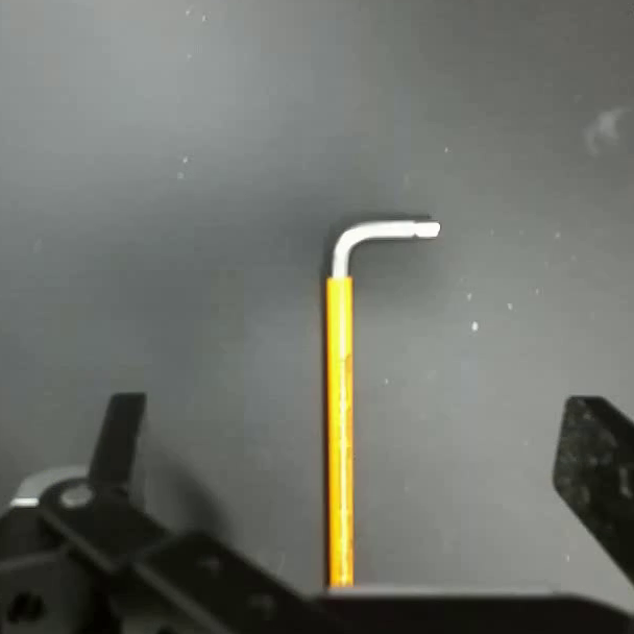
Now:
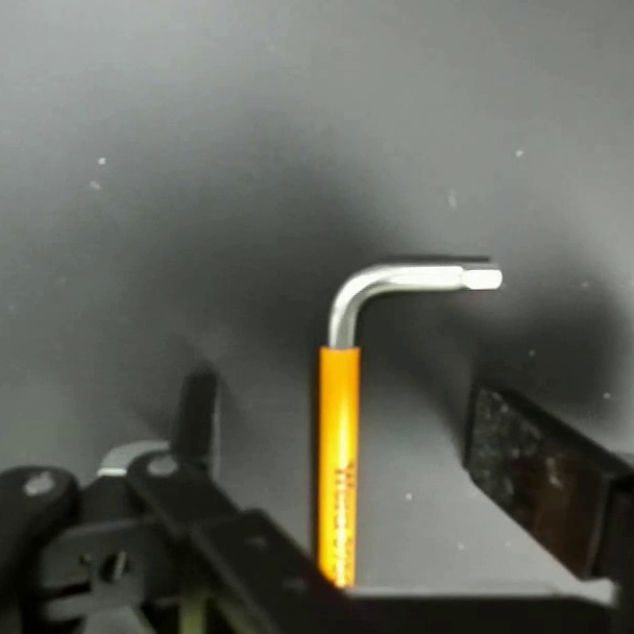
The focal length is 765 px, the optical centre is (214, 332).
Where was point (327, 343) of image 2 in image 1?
[331, 274]
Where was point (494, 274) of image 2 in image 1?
[434, 225]
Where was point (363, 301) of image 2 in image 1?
[352, 245]
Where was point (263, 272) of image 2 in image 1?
[288, 232]
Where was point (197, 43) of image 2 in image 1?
[245, 88]
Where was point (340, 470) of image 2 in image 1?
[342, 363]
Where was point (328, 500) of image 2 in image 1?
[335, 384]
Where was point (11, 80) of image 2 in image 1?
[128, 113]
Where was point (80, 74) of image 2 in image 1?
[172, 108]
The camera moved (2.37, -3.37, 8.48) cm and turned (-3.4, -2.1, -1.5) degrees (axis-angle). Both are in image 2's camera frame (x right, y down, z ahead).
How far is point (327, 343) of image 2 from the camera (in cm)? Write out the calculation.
Same point in image 1: (331, 274)
Lens distortion: small
With the camera's turn undone = (331, 274) rotated by (3.4, 2.1, 1.5) degrees = (363, 231)
Parallax in y = 231 - 343 = -112 px
Pixels from centre = 231 - 332 = -101 px
Depth = (focal length * move down - pixels from centre * move ahead) / parallax = (765 * (-3.37) - (-101) * 8.48) / (-112) = (-2578.05 - (-856.48)) / (-112) = -1721.57 / (-112) = 15.4 cm
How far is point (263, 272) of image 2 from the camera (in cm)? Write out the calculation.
Same point in image 1: (288, 232)
Lens distortion: small
With the camera's turn undone = (288, 232) rotated by (3.4, 2.1, 1.5) degrees = (320, 187)
Parallax in y = 187 - 272 = -85 px
Pixels from centre = 187 - 332 = -145 px
Depth = (focal length * move down - pixels from centre * move ahead) / parallax = (765 * (-3.37) - (-145) * 8.48) / (-85) = (-2578.05 - (-1229.6)) / (-85) = -1348.45 / (-85) = 15.9 cm
